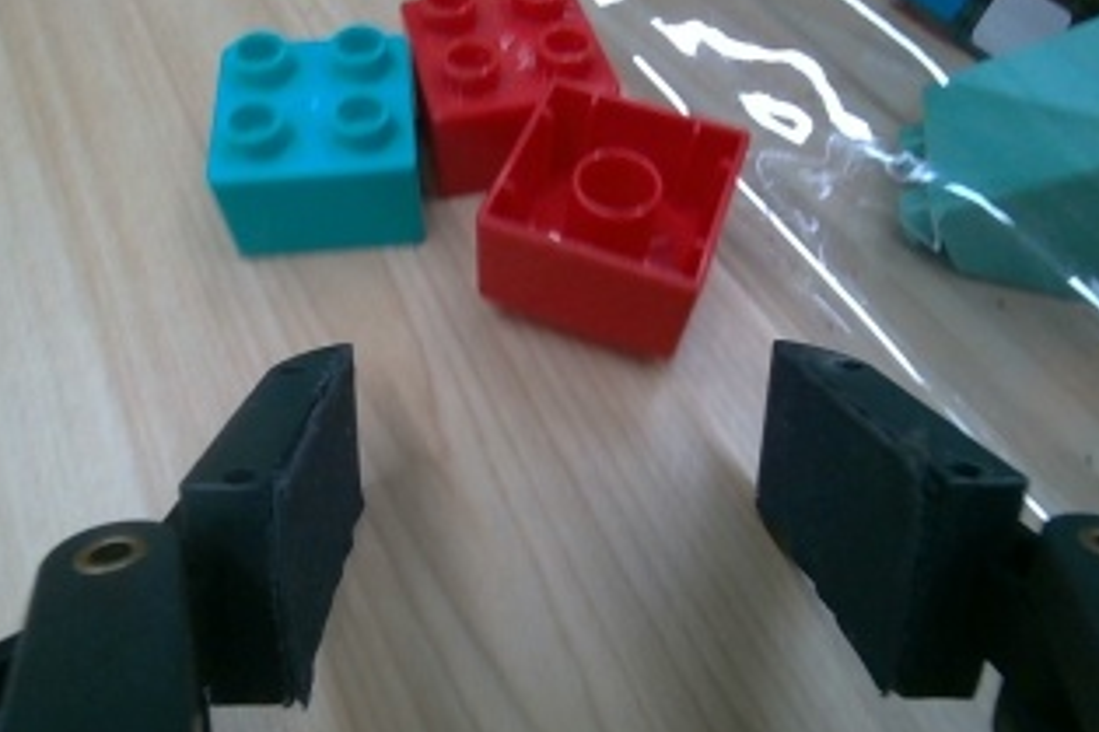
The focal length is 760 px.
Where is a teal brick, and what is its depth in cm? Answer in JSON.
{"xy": [316, 138], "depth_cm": 11.6}
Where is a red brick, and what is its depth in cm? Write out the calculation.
Pixel: (509, 29)
Opposite edges: (420, 95), (605, 58)
Span in pixels = √((605 − 420)² + (95 − 58)²) = 189 px
Physical span ≈ 3.2 cm
Distance from the camera = focal length × physical span / span in pixels = 760 × 3.2 / 189 = 12.9 cm
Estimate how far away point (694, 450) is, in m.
0.111
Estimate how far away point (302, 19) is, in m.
0.160
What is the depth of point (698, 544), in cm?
10.4
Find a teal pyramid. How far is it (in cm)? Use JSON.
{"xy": [1051, 187], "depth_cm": 10.9}
